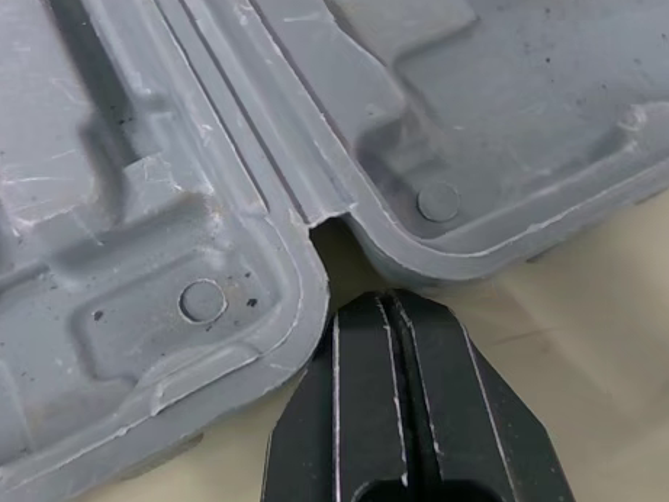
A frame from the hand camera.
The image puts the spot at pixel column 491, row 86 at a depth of 12 centimetres.
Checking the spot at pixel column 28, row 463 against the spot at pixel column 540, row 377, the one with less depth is the spot at pixel column 28, row 463.
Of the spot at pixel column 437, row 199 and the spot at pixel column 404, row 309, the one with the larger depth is the spot at pixel column 437, row 199.
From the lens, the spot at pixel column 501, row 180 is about 10 centimetres away.
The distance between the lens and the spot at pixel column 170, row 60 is 10 centimetres.
